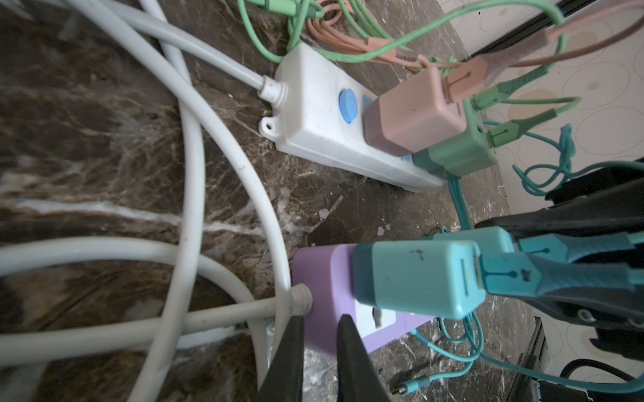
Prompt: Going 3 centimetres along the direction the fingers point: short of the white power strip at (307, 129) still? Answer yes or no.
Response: yes

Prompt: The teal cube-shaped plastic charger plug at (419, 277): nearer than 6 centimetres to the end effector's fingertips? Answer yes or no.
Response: yes

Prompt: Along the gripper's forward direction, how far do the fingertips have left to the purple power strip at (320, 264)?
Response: 2.0 centimetres

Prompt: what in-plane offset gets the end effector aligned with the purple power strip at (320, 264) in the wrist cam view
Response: right 0.2 centimetres; up 1.6 centimetres

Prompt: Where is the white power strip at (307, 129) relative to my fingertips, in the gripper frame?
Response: left 0.4 centimetres; up 6.7 centimetres; forward 5.6 centimetres

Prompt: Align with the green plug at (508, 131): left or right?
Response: right

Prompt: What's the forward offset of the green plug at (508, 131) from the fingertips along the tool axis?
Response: 10.8 centimetres

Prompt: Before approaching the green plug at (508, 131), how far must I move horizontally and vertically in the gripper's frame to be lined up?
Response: right 14.3 centimetres; up 5.6 centimetres

